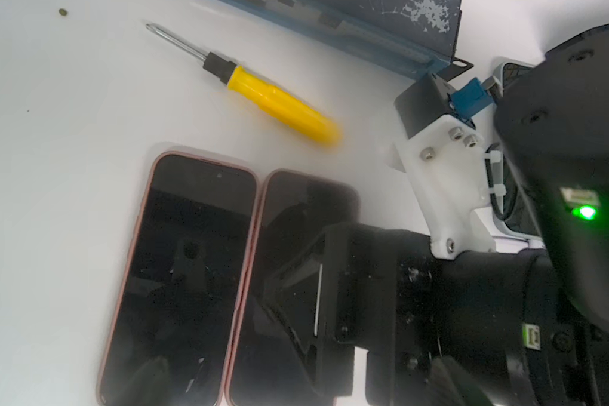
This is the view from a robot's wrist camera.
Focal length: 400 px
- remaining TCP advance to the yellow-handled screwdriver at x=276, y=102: 21.3 cm.
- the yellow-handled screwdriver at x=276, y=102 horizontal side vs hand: Left.
